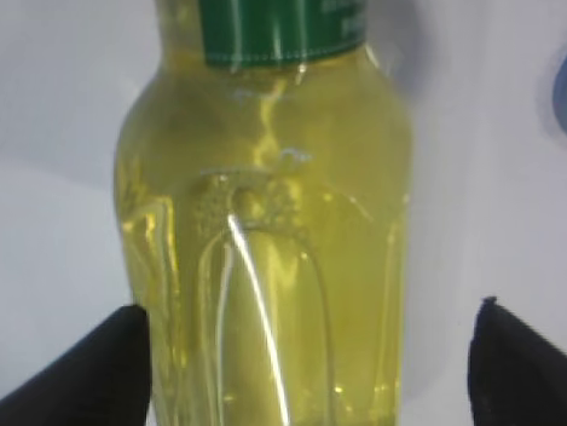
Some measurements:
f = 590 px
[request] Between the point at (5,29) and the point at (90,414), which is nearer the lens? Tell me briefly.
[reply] The point at (90,414), it seems.
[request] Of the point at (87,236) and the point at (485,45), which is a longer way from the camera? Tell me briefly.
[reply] The point at (87,236), it's more distant.
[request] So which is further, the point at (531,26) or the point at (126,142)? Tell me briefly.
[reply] I'd go with the point at (126,142).
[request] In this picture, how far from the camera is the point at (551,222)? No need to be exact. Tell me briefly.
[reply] About 6 inches.
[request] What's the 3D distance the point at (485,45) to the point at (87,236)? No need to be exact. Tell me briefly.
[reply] I'd say 5 inches.
